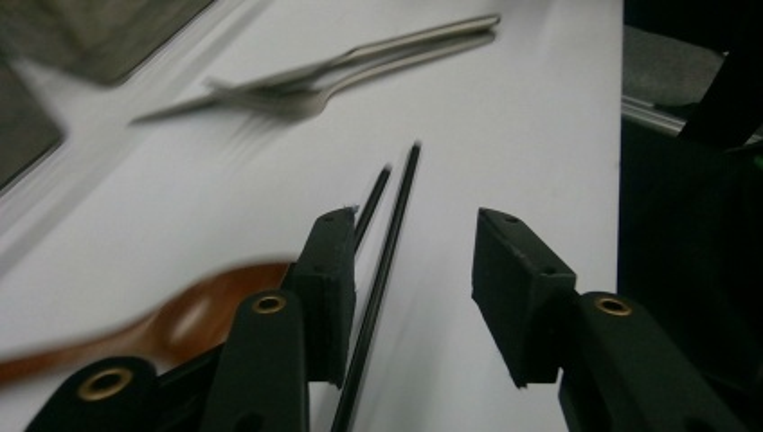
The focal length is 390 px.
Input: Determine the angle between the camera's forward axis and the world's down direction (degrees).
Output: 33 deg
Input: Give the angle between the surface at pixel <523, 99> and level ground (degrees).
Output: 0 deg
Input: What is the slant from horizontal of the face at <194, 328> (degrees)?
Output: 10 deg
